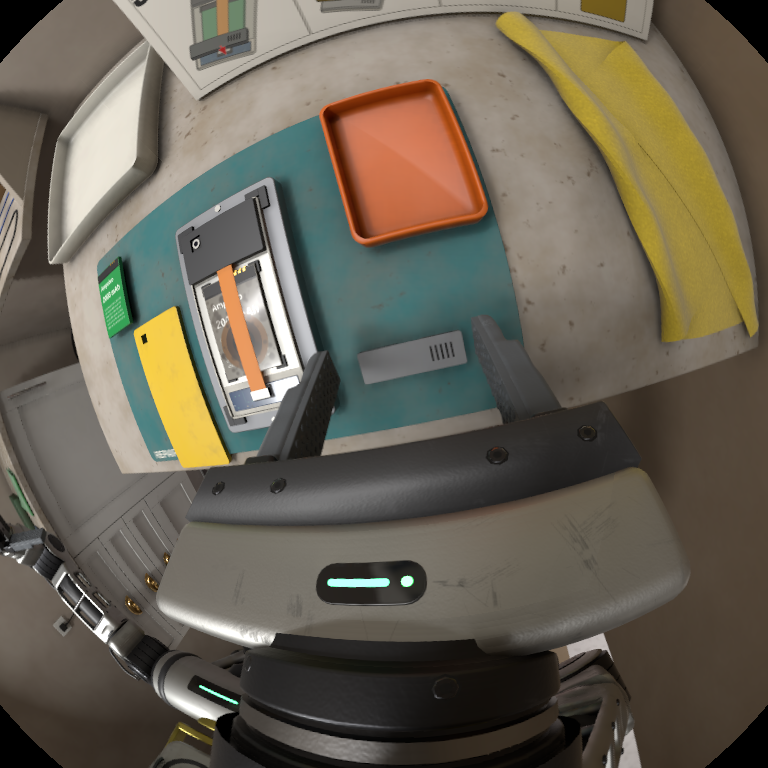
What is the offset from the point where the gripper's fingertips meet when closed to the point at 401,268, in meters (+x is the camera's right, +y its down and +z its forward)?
(0.001, -0.050, 0.014)

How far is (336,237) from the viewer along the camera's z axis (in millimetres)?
165

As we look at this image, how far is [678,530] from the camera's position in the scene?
273 millimetres

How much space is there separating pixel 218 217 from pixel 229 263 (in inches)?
1.31

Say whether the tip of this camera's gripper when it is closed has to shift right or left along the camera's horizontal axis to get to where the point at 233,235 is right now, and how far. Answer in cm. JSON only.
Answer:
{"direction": "left", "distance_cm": 10.0}

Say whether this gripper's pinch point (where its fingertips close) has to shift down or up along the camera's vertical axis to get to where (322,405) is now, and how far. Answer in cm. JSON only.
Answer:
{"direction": "down", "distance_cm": 2.7}

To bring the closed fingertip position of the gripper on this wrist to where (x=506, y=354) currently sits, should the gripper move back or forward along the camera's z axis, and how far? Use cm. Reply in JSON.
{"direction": "back", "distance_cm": 4.7}

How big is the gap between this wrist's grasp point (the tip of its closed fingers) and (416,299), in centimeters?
3.8

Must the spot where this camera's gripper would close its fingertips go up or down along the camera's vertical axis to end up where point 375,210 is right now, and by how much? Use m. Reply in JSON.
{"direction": "up", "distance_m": 0.082}

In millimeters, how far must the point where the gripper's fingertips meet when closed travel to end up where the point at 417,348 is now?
23

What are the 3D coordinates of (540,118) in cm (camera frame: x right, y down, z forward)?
(10.3, -17.5, 12.4)

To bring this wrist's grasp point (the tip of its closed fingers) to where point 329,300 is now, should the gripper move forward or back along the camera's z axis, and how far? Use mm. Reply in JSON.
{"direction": "forward", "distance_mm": 25}

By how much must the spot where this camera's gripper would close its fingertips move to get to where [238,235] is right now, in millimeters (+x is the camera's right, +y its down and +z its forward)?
(-96, -72, 0)

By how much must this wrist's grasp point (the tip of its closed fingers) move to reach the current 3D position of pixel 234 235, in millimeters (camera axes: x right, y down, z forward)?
(-99, -72, 0)

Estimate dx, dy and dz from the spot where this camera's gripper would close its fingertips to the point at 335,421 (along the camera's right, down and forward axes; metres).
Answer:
(-0.041, 0.042, 0.047)

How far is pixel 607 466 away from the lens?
1.79 inches

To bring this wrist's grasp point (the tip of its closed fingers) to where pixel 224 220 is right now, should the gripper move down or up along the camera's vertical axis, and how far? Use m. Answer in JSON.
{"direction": "up", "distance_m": 0.084}

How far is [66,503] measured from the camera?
553mm

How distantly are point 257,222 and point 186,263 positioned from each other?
0.199ft

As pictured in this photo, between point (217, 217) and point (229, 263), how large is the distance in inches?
1.33
